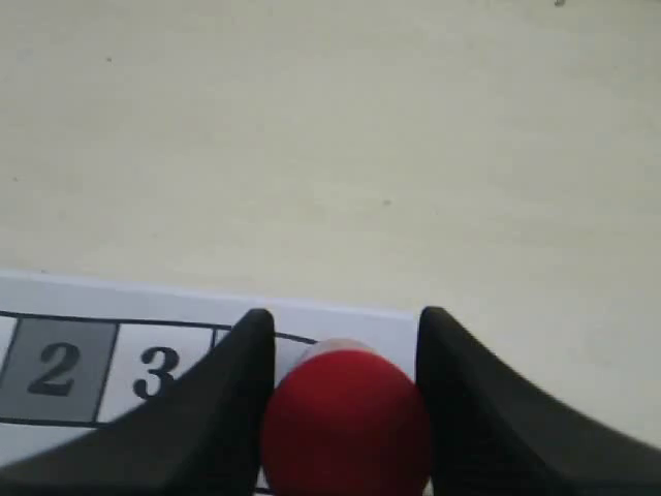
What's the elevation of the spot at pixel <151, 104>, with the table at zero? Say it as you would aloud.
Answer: Zero inches.
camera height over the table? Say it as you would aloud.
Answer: Ten inches.
